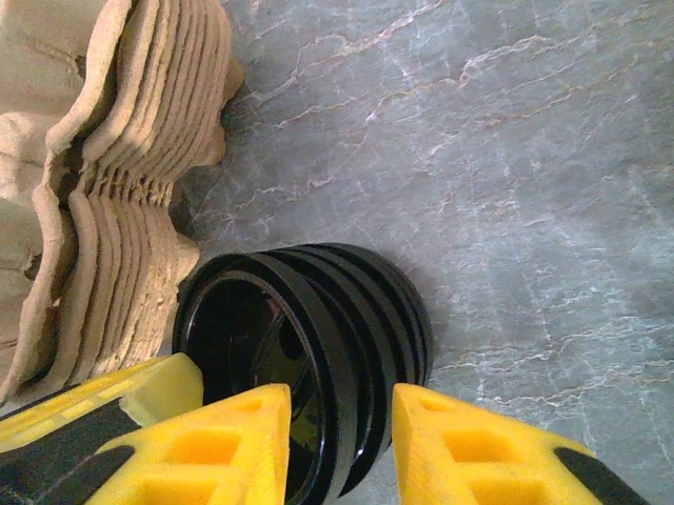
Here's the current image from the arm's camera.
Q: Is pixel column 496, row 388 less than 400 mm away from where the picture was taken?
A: Yes.
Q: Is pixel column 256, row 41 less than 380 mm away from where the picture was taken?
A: Yes.
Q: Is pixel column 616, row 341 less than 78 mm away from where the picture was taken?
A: No.
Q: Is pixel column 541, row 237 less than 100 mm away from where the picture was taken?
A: No.
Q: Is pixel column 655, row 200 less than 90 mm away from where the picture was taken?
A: No.
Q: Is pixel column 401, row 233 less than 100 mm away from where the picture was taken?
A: No.
